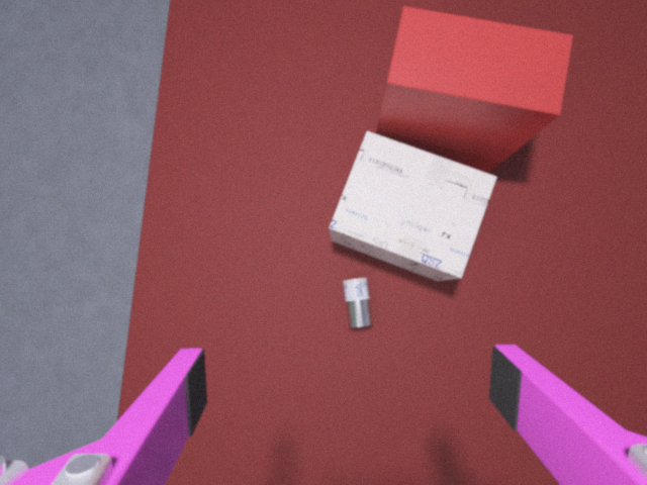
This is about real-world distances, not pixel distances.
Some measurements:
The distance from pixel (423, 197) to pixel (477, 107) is 8.9 cm.
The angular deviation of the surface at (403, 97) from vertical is 0°.
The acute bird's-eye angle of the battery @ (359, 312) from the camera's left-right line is 83°.
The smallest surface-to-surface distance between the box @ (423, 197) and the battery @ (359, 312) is 2.6 cm.
